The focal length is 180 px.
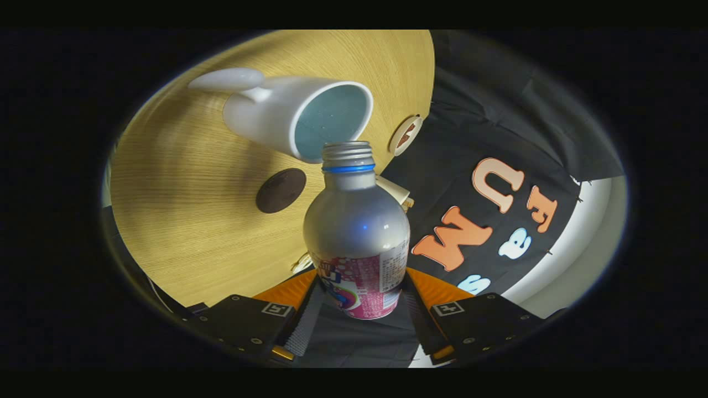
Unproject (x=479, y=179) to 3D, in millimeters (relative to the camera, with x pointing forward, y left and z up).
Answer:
(782, -641, 138)

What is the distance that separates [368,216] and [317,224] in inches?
1.16

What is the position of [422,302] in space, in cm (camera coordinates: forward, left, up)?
(8.6, -3.8, -6.9)

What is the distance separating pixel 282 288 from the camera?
102 millimetres

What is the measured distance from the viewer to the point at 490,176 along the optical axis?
76.1cm

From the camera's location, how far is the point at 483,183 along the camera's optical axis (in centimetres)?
77.2

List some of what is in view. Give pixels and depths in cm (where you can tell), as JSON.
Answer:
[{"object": "wooden table", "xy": [182, 210]}, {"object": "small round disc", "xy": [405, 135], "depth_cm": 63.8}, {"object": "dark round coaster", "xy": [281, 190], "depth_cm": 30.0}, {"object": "white cup", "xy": [293, 116], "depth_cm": 8.9}, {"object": "bottle", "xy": [357, 237], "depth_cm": 9.1}]

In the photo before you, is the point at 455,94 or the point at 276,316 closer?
the point at 276,316

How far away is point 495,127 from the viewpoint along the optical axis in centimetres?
68.1

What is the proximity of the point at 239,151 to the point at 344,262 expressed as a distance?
184mm

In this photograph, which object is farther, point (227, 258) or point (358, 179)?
point (227, 258)

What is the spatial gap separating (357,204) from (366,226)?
1.5 cm

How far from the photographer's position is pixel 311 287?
0.110m

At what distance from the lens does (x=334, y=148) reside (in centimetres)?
9.3

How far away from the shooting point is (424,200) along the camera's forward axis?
2.772ft

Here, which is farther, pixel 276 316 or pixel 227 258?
pixel 227 258

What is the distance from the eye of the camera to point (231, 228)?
23.8cm

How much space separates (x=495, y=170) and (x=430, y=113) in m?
0.533
